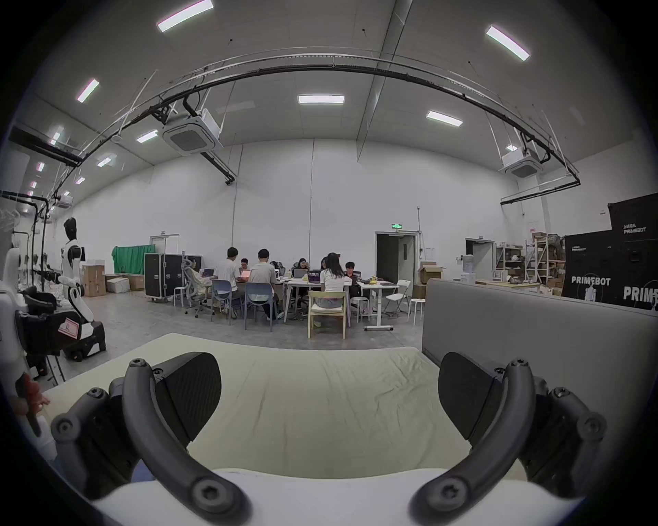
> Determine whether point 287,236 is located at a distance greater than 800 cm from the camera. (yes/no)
no
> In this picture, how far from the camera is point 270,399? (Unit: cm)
Somewhere near 70.0 cm.
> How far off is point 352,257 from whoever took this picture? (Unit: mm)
Somewhere near 6051 mm.
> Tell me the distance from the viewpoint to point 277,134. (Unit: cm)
I'd say 563.5 cm.
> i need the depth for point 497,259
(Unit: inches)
I'd estimate 253.5 in.
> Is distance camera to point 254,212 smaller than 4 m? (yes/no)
no
